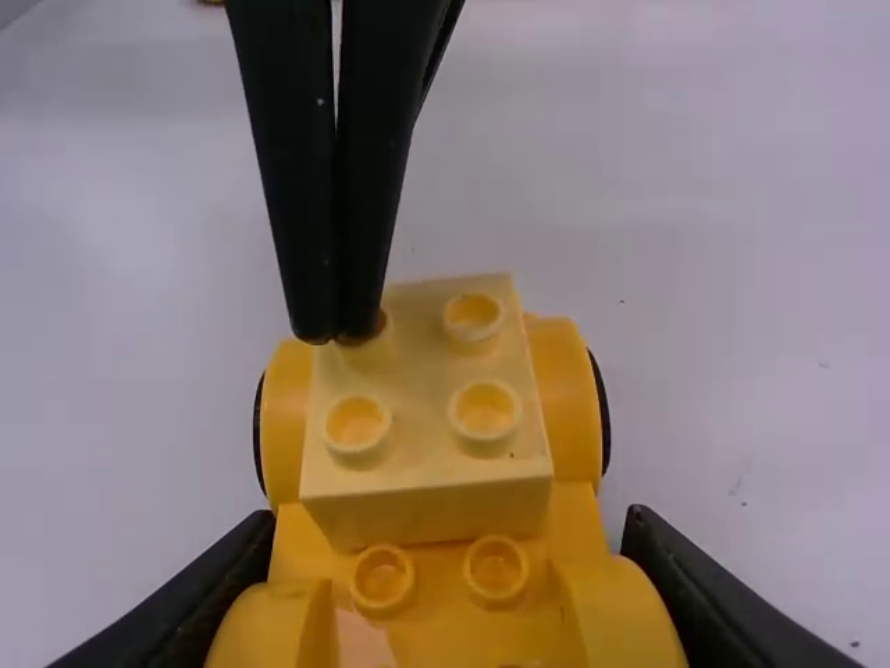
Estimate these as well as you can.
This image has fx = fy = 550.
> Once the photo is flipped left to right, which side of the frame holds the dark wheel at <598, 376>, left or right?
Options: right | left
left
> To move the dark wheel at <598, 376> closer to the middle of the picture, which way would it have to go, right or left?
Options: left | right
left
